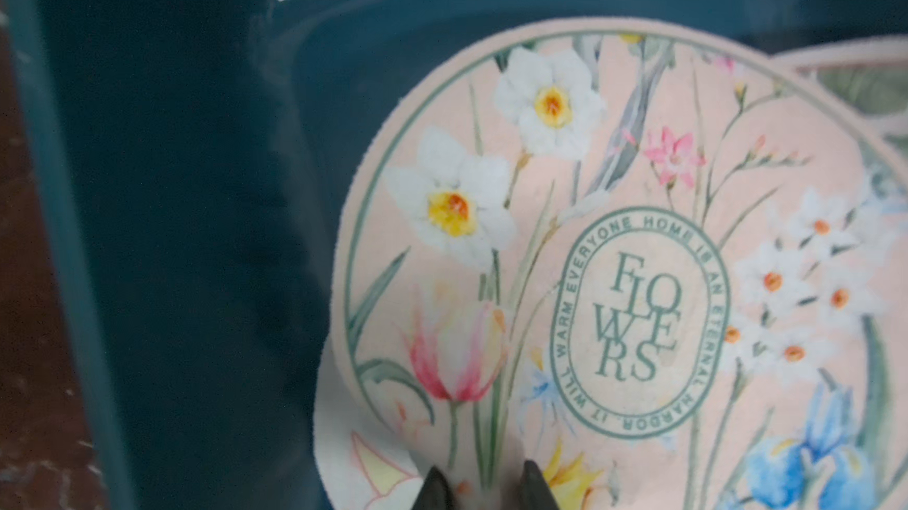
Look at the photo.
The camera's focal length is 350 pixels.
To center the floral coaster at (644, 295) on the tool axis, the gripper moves 0.048 meters to the right and 0.036 meters up.
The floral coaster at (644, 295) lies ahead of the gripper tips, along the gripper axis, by 0.028 meters.
